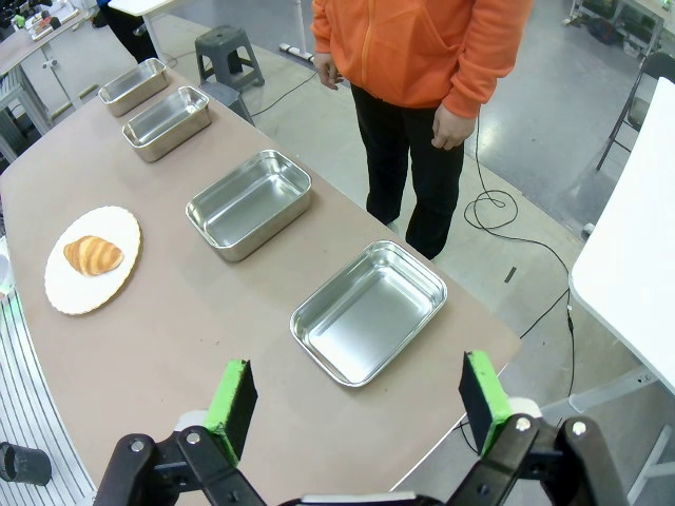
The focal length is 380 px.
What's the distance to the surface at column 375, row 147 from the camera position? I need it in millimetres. 1192 mm
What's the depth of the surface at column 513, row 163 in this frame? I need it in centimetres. 183.1 cm
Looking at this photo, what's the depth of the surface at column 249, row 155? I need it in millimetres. 689 mm
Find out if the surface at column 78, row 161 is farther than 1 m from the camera no
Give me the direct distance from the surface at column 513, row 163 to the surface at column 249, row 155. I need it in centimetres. 161.6 cm
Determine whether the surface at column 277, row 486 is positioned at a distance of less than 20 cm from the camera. no
